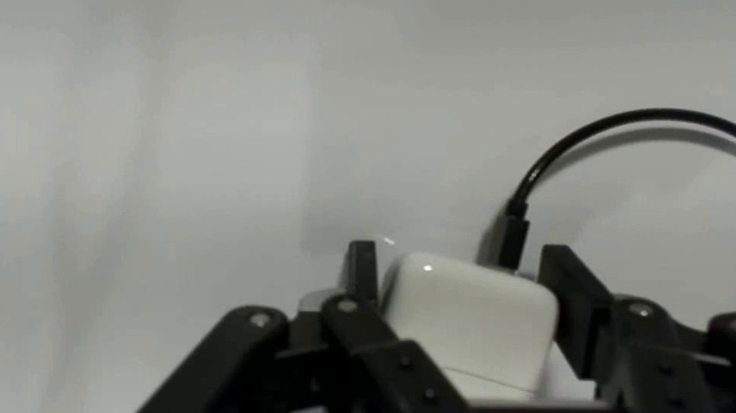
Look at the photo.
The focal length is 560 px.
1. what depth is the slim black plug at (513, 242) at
169 mm.
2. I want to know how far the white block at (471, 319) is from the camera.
148 mm.
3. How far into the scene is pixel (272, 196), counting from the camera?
164 mm.
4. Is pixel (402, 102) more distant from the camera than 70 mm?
Yep.
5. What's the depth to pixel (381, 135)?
170 mm.
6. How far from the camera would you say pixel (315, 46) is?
163 mm.
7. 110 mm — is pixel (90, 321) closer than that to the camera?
Nope.
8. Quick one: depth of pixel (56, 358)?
153 mm.
